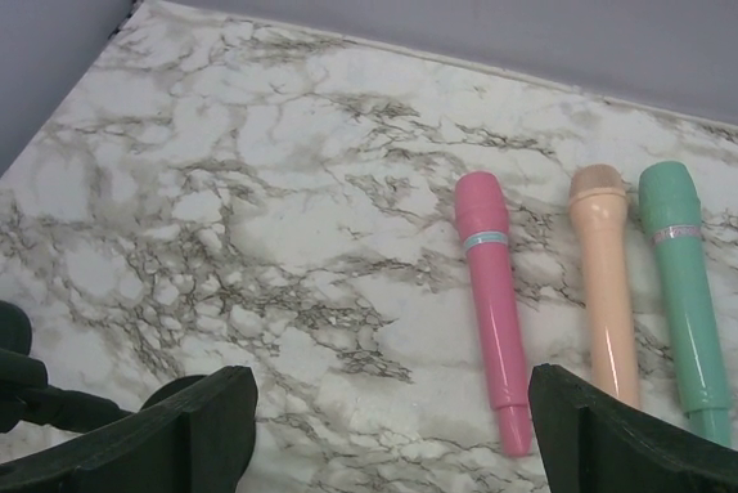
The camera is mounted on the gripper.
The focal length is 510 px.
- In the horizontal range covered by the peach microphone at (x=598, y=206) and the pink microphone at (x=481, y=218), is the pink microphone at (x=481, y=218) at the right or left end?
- Left.
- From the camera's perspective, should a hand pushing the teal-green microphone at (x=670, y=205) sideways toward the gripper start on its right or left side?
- Right.
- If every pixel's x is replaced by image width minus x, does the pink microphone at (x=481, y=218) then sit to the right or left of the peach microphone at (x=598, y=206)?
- Right.
